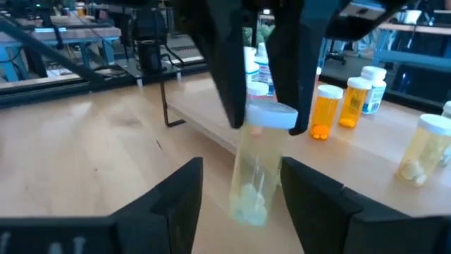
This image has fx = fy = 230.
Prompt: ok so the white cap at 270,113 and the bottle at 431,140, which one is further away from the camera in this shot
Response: The bottle.

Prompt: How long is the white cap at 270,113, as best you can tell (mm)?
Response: About 23 mm.

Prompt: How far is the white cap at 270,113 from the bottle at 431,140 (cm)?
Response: About 16.9 cm.

